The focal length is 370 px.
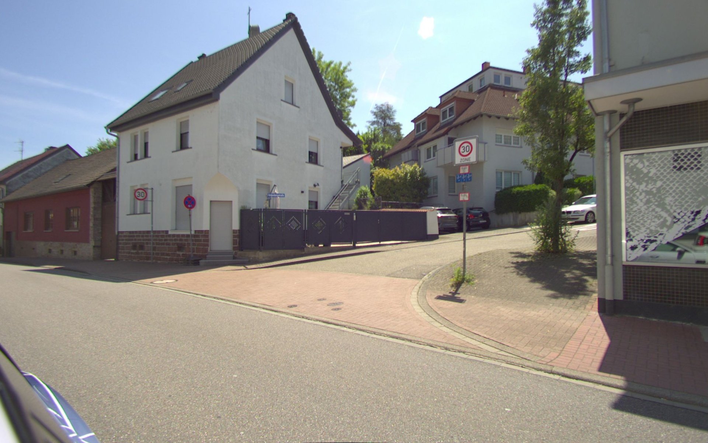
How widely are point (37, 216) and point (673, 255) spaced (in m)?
35.9

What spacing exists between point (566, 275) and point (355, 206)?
79.3 feet

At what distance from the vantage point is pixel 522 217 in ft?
69.6

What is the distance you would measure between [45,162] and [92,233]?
1888cm

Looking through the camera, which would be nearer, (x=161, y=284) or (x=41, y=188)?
(x=161, y=284)

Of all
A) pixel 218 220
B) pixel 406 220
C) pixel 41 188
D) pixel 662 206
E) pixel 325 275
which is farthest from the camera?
pixel 41 188

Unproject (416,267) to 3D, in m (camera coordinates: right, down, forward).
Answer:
(2.12, 1.41, 11.38)

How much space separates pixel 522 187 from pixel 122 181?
22.9 metres

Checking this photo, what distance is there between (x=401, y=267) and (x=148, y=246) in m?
13.6

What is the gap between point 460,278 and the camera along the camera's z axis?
8.68 m

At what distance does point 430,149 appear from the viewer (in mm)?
28293

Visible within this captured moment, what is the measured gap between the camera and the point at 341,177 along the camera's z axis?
2273cm

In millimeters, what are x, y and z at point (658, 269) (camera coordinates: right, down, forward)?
(4946, 762, 5882)

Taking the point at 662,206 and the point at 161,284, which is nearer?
the point at 662,206

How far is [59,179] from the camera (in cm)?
2917

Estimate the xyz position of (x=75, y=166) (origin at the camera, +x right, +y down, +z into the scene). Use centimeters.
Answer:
(-2414, -462, 3248)

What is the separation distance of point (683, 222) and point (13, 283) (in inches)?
686

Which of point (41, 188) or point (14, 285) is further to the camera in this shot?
point (41, 188)

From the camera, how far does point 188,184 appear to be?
17002 millimetres

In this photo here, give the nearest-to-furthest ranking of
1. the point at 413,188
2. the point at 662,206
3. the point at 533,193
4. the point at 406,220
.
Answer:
1. the point at 662,206
2. the point at 406,220
3. the point at 533,193
4. the point at 413,188

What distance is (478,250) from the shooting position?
13.8 m

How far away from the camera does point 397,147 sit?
37.1 metres

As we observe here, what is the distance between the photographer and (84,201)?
23.0m
